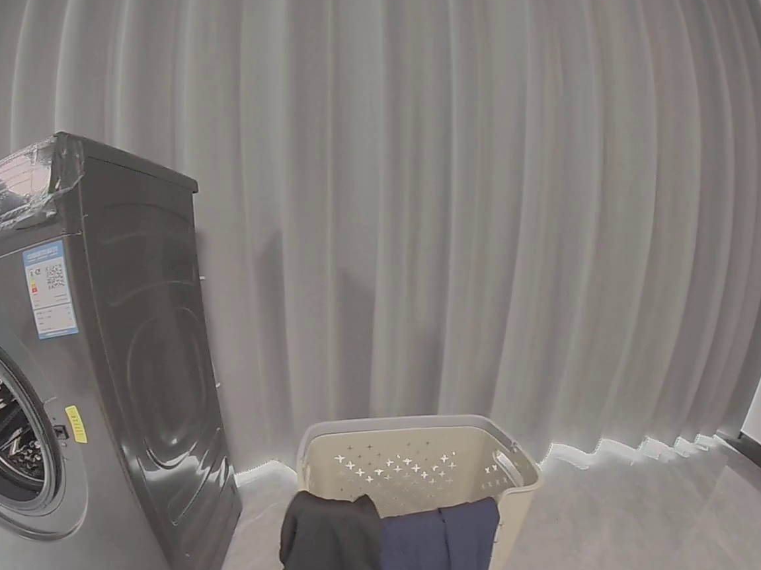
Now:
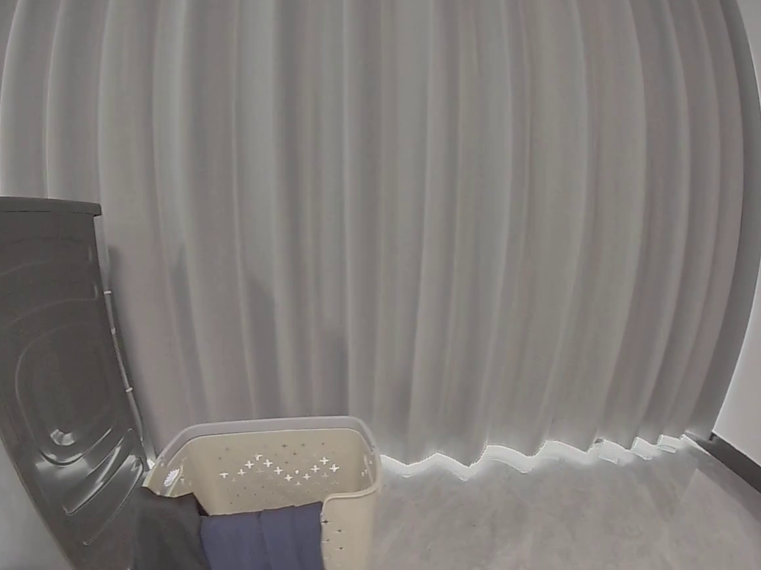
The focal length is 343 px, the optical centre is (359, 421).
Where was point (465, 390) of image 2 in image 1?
[541, 391]
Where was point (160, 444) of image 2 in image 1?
[232, 445]
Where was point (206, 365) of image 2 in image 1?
[294, 361]
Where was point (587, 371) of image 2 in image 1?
[641, 374]
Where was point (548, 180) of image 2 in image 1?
[620, 197]
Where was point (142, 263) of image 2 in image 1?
[226, 251]
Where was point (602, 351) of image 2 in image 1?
[656, 355]
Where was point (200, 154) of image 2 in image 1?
[300, 141]
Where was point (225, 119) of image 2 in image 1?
[322, 108]
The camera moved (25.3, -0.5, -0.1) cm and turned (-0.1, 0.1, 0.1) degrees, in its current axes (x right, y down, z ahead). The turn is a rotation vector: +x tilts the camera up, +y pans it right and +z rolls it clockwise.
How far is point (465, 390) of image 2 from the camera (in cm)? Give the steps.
In image 1: (541, 391)
Lens distortion: too large to triangulate
Depth by eye ≈ 101.4 cm
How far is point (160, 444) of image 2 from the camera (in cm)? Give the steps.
In image 1: (232, 445)
Lens distortion: too large to triangulate
Depth by eye ≈ 100.5 cm
